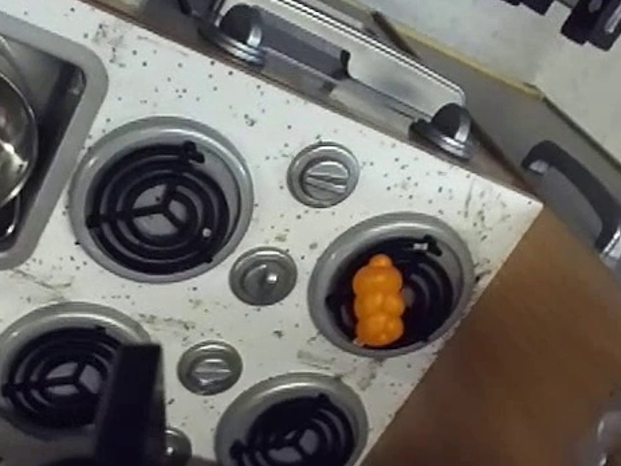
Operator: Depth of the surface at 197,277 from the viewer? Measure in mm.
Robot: Maybe 751 mm.
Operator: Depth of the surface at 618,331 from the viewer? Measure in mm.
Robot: Maybe 661 mm.
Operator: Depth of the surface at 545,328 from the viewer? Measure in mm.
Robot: Maybe 730 mm.
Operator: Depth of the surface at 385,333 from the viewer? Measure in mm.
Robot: Maybe 771 mm.
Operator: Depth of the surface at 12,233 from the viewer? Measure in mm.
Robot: Maybe 694 mm.
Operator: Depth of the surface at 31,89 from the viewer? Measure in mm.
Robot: Maybe 662 mm.
